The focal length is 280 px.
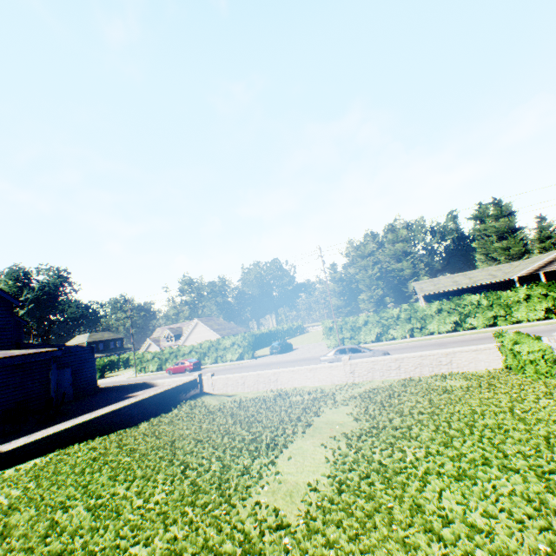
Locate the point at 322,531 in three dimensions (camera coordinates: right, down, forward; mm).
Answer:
(619, 3503, 3846)

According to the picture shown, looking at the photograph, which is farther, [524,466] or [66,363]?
[66,363]

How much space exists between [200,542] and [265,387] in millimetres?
15028

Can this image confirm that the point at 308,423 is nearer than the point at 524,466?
No

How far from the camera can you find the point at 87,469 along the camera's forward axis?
7.30 metres

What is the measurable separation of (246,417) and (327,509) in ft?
23.8

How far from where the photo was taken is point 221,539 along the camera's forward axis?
387 cm

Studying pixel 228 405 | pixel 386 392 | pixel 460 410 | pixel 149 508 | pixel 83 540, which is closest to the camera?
pixel 83 540

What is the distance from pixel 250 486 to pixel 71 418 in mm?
12912

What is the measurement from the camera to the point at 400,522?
12.0 feet

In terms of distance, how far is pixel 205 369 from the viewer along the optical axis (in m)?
35.4

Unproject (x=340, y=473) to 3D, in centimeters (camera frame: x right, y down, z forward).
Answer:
(115, 362, 516)

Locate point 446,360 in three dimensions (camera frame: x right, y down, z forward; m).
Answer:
(8.78, 4.31, 14.45)

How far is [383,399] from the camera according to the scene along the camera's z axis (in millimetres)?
10461

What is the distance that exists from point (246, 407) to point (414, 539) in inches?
434

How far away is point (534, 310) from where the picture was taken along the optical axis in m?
25.8

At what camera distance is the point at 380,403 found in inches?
399

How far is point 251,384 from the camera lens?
18844 millimetres

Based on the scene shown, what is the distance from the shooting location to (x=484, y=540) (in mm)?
3215

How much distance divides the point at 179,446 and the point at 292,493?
4524 mm

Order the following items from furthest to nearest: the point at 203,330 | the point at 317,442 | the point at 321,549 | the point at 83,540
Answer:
the point at 203,330 > the point at 317,442 > the point at 83,540 > the point at 321,549

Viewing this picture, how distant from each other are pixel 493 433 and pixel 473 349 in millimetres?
9568

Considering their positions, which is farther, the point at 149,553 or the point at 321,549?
the point at 149,553
